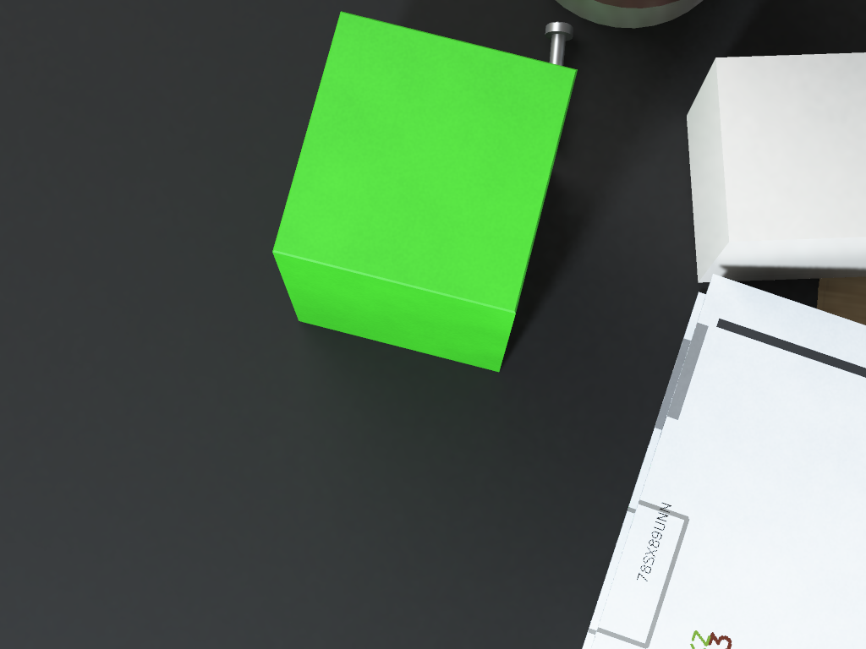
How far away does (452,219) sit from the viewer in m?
0.372

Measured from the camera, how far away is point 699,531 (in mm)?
416

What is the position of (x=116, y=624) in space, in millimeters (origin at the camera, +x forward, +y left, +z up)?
(435, 82, -78)

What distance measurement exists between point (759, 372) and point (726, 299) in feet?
0.066

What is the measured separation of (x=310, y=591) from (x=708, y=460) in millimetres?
108

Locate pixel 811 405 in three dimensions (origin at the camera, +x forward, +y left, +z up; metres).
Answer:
(0.422, -0.095, -0.020)

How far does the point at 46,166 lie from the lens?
0.457 meters

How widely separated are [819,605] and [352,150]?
0.527 feet

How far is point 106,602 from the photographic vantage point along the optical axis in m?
0.436

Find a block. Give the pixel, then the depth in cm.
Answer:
(420, 189), 37.3 cm

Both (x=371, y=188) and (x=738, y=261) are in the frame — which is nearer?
(x=371, y=188)

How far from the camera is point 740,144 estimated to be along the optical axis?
411 millimetres

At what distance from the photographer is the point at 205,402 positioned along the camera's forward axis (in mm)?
446

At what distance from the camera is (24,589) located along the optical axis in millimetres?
436

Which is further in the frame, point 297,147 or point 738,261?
point 297,147

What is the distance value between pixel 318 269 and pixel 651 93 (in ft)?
0.432

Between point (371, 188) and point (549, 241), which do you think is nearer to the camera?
point (371, 188)

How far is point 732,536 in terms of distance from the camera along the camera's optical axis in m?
0.416
